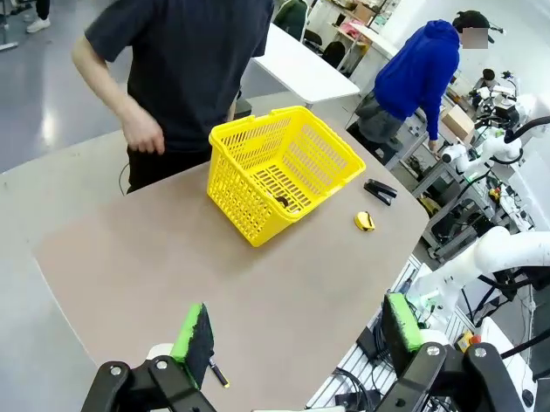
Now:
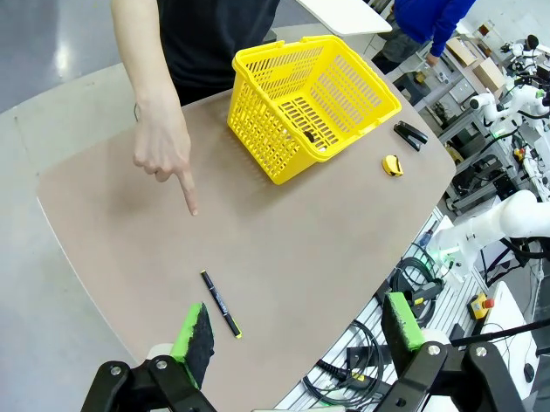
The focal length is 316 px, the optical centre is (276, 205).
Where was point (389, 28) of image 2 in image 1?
[357, 91]
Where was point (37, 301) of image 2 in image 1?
[30, 364]
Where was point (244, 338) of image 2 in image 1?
[231, 387]
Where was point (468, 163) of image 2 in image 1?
[446, 210]
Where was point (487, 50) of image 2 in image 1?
[456, 97]
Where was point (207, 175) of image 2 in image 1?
[191, 240]
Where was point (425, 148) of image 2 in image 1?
[395, 202]
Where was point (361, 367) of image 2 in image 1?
out of view
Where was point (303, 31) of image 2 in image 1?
[276, 101]
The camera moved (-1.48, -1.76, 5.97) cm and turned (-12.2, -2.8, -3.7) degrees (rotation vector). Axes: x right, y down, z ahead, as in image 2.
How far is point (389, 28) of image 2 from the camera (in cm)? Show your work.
In image 1: (357, 91)
Lens distortion: too large to triangulate
Estimated depth ≈ 145.4 cm
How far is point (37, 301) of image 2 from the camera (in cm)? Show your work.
In image 1: (30, 364)
Lens distortion: too large to triangulate
Estimated depth ≈ 105.2 cm
